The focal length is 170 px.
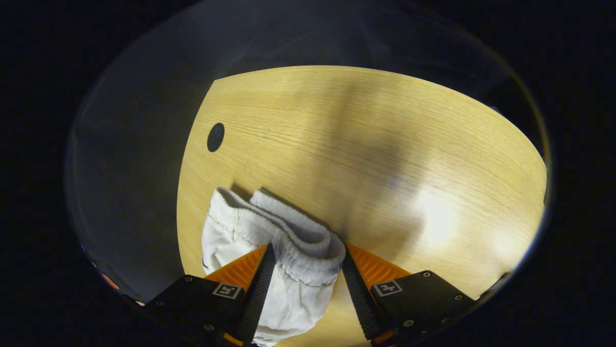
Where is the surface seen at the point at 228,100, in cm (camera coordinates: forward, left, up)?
(24.7, 14.5, 15.4)

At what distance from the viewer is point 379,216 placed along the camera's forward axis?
12.7 centimetres

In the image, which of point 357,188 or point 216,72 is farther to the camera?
point 216,72

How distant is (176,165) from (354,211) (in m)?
0.41

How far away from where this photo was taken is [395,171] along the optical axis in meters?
0.12

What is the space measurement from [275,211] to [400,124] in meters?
0.15

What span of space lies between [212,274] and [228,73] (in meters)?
0.46

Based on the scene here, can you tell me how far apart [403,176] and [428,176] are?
2.4cm

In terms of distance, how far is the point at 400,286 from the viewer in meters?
0.06

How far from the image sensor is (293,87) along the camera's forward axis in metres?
0.18

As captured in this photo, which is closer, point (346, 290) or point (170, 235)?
point (346, 290)

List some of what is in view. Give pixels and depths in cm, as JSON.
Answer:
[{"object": "elastic waist", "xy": [286, 234], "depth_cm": 13.7}]

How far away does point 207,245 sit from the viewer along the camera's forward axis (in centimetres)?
16.4

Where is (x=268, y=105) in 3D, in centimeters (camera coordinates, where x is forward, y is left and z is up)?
(19.7, 5.1, 10.3)

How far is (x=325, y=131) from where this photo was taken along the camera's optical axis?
157 mm

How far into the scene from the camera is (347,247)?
0.13 metres

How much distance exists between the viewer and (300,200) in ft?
0.54

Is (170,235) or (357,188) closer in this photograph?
(357,188)
